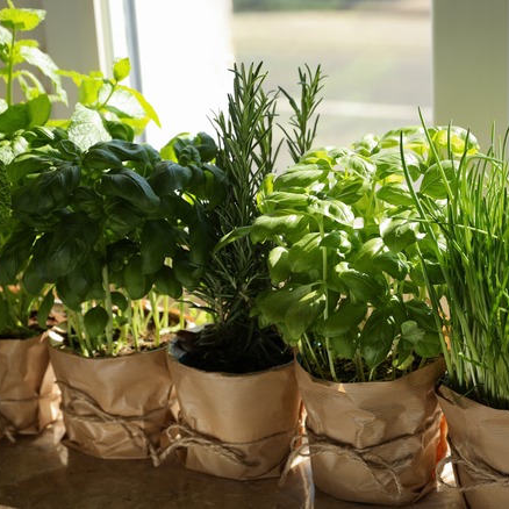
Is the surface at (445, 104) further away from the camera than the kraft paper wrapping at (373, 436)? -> yes
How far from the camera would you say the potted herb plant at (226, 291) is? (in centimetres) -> The potted herb plant at (226, 291) sits about 131.9 cm away.
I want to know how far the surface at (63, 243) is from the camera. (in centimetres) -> Roughly 123.8 cm.
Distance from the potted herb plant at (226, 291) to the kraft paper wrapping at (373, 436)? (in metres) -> approx 0.193 m
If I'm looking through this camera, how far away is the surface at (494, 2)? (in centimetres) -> It's about 140.1 cm away.
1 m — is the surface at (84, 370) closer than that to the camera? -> no
